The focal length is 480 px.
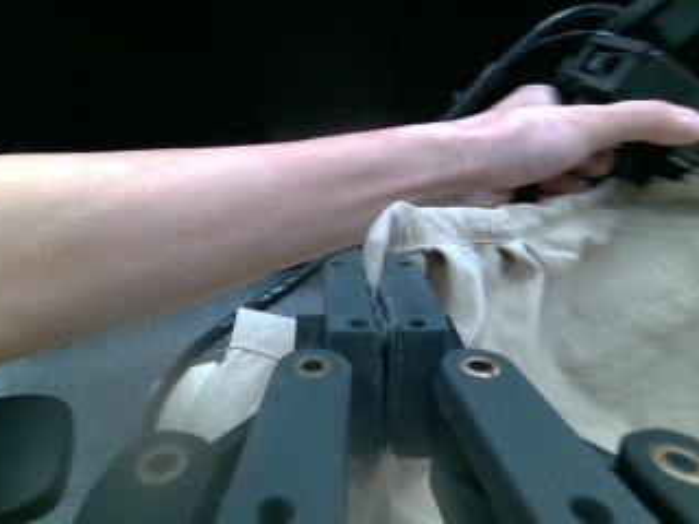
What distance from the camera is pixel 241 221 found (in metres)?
0.206

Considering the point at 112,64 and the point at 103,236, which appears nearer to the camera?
the point at 103,236

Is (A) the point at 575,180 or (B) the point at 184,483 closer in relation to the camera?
(B) the point at 184,483

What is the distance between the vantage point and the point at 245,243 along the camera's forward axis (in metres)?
0.210

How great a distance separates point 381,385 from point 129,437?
1.263 m

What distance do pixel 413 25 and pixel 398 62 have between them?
85 millimetres

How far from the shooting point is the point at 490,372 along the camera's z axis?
7.2 cm

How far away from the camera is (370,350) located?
0.267 feet

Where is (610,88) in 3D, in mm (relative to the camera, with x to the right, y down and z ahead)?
(132, -88, 246)

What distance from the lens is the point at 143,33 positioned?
946mm

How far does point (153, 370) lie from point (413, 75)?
106.1 centimetres

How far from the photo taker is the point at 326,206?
21.9 cm

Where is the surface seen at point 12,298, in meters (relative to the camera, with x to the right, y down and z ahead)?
(-0.138, 0.015, 0.186)

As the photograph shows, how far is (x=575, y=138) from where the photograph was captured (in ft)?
0.780

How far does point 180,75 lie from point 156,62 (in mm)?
54

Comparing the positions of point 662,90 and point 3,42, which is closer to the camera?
point 662,90

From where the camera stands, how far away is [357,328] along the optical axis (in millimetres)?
81
